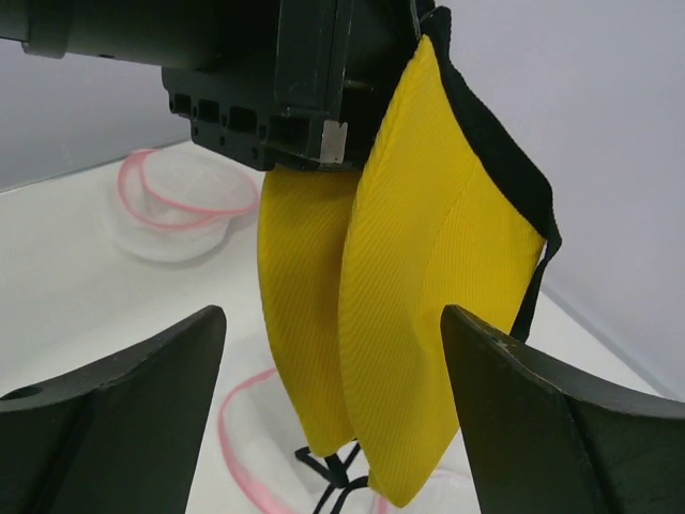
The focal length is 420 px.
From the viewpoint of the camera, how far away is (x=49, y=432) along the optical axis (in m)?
0.061

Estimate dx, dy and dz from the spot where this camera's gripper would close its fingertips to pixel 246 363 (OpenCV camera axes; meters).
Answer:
(-0.099, 0.091, 0.302)

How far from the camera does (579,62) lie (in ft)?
1.481

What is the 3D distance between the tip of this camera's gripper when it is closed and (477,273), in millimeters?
67

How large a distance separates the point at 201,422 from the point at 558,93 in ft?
1.710

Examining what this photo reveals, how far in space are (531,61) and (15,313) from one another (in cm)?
64.8

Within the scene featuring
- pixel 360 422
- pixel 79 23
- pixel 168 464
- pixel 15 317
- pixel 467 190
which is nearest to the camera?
pixel 79 23

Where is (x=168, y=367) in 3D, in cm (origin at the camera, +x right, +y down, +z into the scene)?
(-4.2, 2.6, 10.1)

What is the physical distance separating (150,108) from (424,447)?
27.84 inches

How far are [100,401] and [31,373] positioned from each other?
439 millimetres

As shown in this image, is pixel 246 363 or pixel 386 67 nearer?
pixel 386 67

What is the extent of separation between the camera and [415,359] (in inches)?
5.53

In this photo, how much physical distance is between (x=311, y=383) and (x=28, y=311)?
462 millimetres

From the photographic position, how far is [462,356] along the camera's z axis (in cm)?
12.9

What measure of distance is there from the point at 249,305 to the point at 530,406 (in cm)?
44.0

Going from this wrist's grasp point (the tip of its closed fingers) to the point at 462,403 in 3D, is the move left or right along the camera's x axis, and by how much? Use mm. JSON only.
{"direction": "right", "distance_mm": 41}

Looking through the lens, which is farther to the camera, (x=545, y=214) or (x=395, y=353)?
(x=545, y=214)

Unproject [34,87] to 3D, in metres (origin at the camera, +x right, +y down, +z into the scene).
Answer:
(-0.416, -0.234, 0.561)

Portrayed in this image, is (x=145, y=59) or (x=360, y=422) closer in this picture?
(x=145, y=59)

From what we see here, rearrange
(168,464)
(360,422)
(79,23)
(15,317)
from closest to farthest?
1. (79,23)
2. (168,464)
3. (360,422)
4. (15,317)

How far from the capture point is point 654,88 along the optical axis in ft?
1.344

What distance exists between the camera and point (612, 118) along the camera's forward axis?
0.448 metres

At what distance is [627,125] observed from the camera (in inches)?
17.34

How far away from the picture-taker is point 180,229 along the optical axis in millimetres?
507

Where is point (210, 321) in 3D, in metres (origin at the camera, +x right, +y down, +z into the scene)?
(-0.042, 0.019, 0.133)

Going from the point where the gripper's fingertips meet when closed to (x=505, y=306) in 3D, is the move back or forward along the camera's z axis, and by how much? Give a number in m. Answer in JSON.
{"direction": "forward", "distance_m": 0.038}

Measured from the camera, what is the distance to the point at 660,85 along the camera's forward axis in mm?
405
